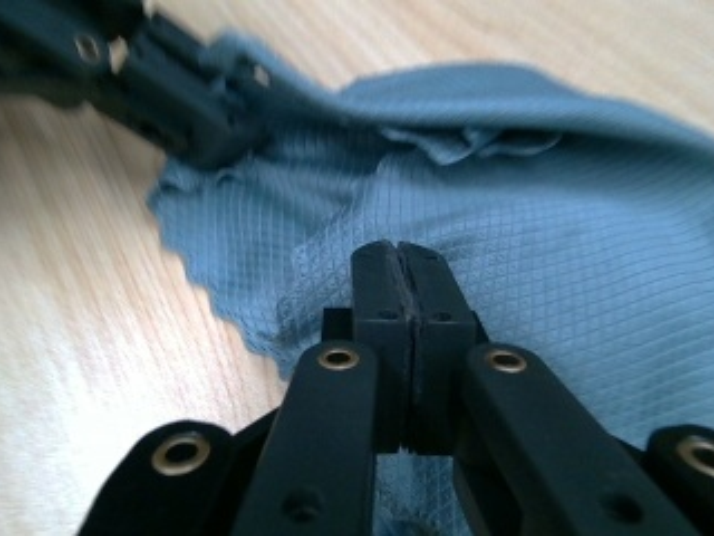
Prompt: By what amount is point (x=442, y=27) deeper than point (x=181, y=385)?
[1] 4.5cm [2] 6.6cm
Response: [2]

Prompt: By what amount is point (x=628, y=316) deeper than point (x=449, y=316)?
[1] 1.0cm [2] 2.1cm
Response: [2]

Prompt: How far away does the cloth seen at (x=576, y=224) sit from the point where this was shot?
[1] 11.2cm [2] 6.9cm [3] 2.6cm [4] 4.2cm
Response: [1]

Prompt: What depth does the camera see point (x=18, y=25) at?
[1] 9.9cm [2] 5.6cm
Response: [1]

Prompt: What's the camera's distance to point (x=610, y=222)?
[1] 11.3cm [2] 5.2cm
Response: [1]

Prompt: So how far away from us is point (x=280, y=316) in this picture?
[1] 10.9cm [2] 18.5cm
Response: [1]

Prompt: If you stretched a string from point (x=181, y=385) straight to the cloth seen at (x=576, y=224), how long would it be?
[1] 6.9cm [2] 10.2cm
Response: [2]

